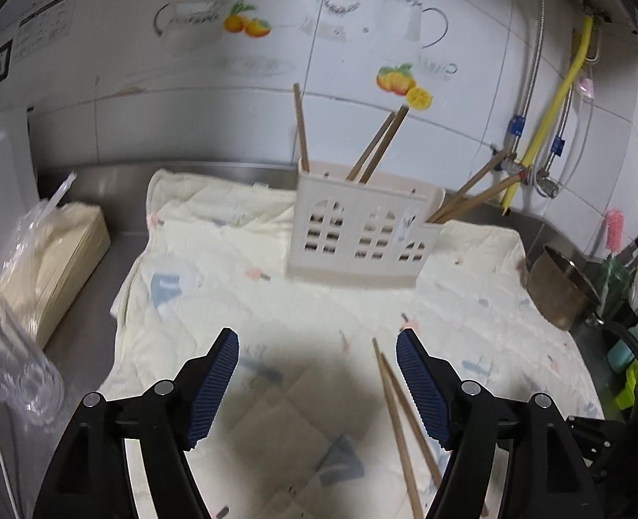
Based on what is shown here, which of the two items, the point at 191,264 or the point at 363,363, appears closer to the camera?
the point at 363,363

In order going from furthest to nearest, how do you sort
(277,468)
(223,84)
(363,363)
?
(223,84) → (363,363) → (277,468)

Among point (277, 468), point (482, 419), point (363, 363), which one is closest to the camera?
point (482, 419)

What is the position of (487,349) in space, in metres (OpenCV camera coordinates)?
(0.227, 0.121, 0.300)

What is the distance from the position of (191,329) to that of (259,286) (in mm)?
102

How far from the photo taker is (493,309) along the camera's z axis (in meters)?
0.373

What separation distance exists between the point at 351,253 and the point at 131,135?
1.217ft

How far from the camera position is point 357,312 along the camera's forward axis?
1.065 ft

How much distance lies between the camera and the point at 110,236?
356 mm

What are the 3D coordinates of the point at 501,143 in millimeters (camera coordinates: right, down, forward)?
(353, -225, 405)

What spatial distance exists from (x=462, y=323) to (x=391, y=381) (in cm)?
15.7

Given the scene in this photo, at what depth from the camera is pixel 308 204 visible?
0.949 ft

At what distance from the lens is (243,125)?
1.125ft

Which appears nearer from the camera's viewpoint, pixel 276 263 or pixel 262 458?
pixel 262 458

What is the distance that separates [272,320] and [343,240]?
4.83 inches

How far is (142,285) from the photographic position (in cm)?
26.6

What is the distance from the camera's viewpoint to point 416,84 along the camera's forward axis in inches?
13.17

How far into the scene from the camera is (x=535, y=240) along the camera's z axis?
0.545 m

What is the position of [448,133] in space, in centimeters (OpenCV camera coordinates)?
(22.0, -21.4, 38.9)

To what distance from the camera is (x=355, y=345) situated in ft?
0.931

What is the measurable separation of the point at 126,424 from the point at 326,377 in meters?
0.212

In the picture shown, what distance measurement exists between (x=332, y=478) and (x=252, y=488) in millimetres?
64
